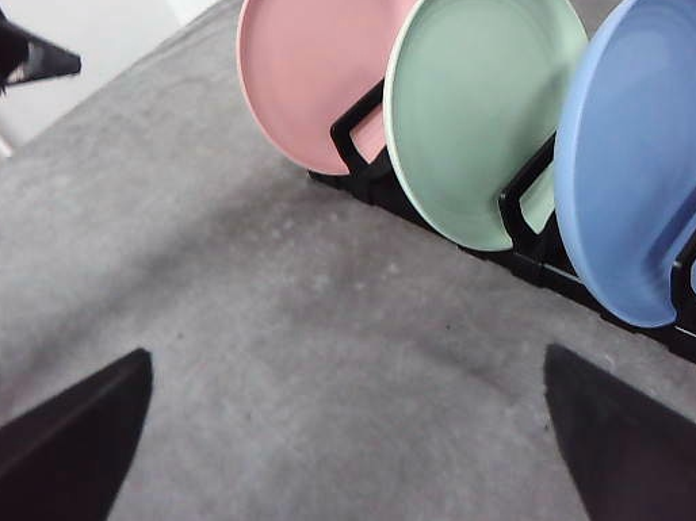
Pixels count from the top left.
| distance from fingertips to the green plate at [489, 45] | 365 mm. |
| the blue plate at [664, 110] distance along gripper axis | 266 mm. |
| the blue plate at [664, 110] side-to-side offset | Right by 191 mm. |
